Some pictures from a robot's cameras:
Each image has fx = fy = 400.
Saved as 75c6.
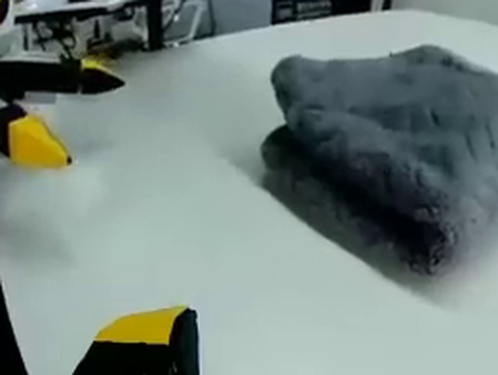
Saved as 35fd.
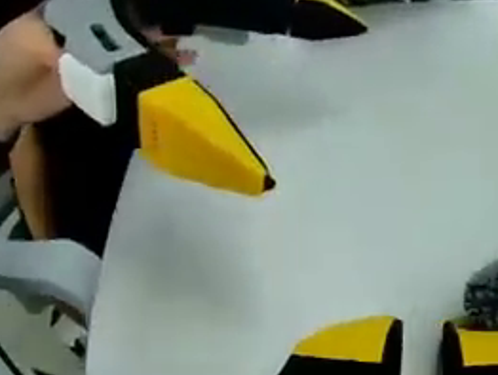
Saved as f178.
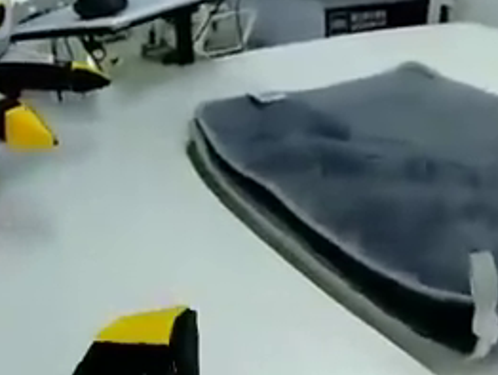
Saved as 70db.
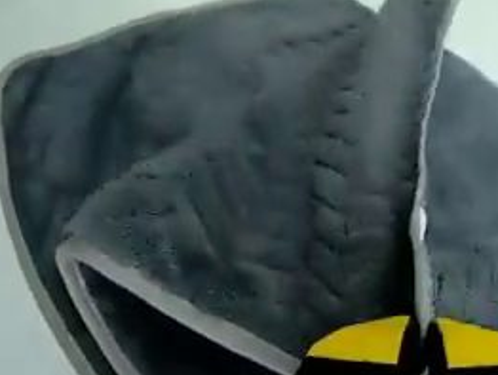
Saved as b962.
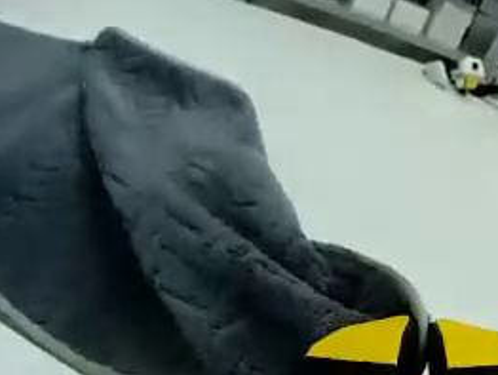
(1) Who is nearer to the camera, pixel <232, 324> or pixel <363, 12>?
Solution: Looks like pixel <232, 324>.
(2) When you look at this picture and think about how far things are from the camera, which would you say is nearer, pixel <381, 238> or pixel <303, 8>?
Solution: It's pixel <381, 238>.
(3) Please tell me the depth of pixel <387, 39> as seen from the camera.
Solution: That's 96.8 in.
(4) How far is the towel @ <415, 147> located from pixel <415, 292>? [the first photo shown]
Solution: Around 3.3 in, point to point.
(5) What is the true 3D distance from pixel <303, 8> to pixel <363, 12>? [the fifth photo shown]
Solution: Around 17.9 in.
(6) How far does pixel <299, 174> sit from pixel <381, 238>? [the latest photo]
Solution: About 3.8 in.
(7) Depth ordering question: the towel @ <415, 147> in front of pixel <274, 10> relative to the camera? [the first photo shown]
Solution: yep
